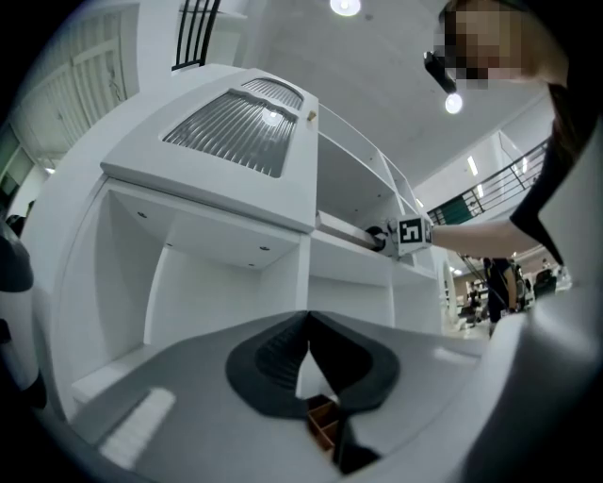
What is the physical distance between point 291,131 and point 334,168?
9.21 inches

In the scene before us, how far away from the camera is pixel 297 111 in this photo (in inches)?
11.71

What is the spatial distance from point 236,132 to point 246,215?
0.155m

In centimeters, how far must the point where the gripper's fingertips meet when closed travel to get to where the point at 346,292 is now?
47.9

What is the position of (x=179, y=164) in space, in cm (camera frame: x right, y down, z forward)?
(-14.3, -8.7, 12.0)

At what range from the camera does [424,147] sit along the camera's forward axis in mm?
1824

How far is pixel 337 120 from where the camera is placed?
0.539m

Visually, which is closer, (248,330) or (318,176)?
(248,330)

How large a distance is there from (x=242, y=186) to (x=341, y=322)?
167 mm

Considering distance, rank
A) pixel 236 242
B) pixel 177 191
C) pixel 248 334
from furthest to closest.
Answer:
pixel 236 242 > pixel 177 191 > pixel 248 334

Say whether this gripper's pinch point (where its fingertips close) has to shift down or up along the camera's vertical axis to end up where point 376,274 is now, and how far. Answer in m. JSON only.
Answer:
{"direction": "down", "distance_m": 0.048}

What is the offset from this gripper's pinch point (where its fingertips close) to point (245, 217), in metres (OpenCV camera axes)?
(-0.077, -0.081, 0.049)

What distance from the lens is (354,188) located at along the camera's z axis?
519 mm

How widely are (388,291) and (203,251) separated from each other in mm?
836

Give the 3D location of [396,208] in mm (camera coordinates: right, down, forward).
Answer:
(360, -125, 492)

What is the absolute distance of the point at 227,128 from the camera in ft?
0.591

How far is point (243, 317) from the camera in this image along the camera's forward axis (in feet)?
1.045

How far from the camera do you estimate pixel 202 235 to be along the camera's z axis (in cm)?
18.3

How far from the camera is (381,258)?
11.06 inches

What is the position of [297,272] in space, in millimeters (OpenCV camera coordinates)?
(-8, 39, 172)

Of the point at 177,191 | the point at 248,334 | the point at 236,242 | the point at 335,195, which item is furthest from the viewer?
the point at 335,195

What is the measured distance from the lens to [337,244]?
8.83 inches

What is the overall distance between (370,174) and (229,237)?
49.5cm

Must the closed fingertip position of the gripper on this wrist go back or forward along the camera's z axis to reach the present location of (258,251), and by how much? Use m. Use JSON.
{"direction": "forward", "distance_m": 0.117}

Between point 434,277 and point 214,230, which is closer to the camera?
point 214,230

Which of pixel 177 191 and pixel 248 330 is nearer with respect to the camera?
pixel 248 330
